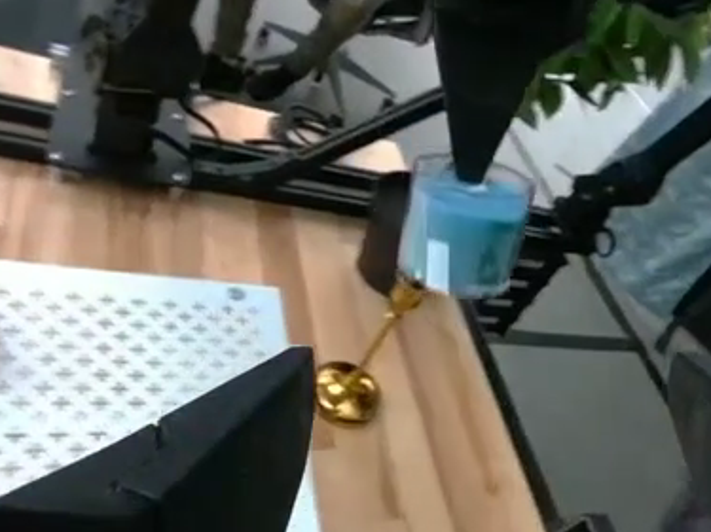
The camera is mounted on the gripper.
Question: What distance is the blue candle jar located at <463, 237> from the robot's fingertips? Roughly is fine.
Answer: 132mm.

